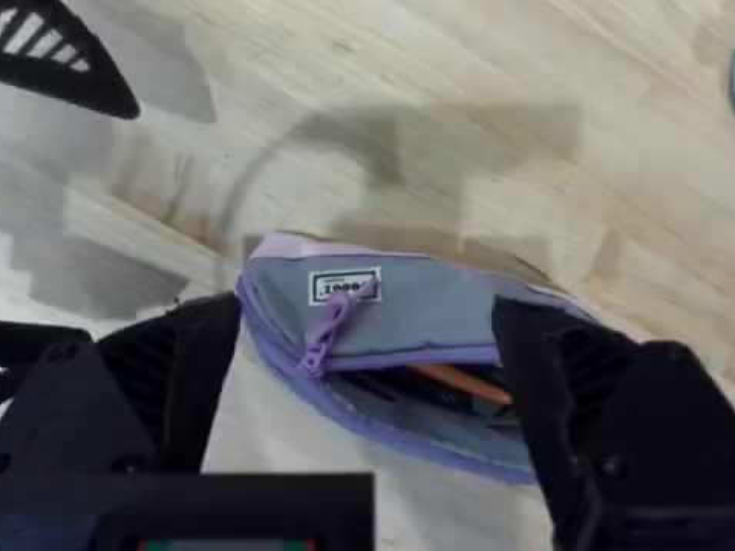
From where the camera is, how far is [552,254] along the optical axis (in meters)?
0.353

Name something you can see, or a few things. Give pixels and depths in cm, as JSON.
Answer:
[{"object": "orange pen", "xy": [457, 381], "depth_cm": 29.5}]

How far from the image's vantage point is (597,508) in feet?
0.334

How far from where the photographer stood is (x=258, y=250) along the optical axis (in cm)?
32.9

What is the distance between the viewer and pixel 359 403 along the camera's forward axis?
10.52 inches

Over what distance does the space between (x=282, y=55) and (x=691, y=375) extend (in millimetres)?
281

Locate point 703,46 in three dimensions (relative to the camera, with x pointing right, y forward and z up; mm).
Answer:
(199, 331, 136)

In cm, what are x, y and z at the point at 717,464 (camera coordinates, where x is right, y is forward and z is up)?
(6.6, 10.6, -3.6)

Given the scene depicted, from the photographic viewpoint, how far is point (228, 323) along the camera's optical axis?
0.174 meters

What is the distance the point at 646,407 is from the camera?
4.74 inches

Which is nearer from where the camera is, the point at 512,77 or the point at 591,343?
the point at 591,343

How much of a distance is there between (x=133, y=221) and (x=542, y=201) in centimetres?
25.3

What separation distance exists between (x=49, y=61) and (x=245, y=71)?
0.139 metres

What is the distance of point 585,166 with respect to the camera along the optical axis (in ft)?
1.126

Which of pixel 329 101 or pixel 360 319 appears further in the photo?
pixel 329 101

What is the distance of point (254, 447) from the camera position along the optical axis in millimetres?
373

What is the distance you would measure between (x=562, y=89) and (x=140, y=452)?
12.37 inches

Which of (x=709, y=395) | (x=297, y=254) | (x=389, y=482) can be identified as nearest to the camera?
(x=709, y=395)
